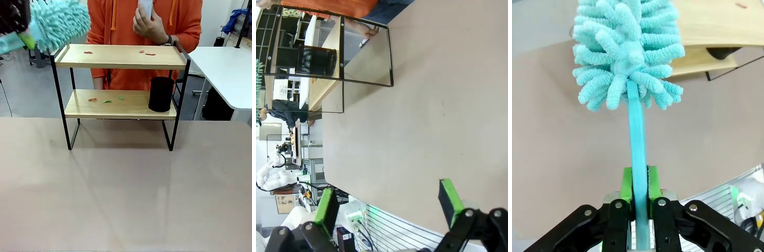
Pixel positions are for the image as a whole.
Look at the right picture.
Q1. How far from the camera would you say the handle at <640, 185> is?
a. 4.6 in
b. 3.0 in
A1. a.

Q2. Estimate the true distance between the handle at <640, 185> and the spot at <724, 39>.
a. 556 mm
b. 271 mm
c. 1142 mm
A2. b.

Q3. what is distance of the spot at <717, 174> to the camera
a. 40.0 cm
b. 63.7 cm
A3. b.

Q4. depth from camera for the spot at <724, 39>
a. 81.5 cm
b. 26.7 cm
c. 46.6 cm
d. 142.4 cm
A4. b.

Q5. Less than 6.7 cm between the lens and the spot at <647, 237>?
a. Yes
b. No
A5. b.

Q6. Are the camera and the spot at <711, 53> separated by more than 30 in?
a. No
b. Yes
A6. a.

